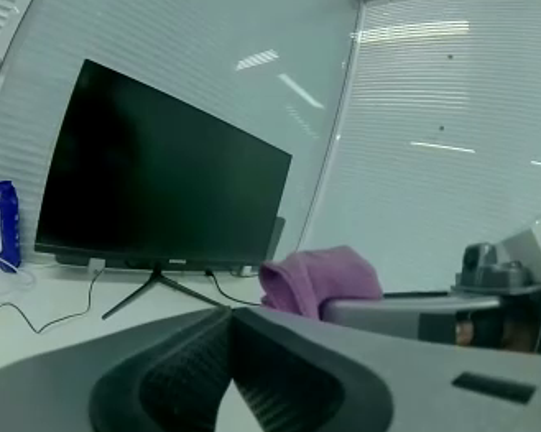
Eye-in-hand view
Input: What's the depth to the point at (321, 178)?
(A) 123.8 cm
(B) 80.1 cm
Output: A
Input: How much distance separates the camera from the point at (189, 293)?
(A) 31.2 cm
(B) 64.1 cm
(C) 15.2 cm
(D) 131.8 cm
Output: B
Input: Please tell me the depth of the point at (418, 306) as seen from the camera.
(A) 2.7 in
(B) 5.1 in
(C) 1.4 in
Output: B
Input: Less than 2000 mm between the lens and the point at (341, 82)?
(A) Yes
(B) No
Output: A
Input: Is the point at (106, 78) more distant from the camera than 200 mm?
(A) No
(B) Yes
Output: B
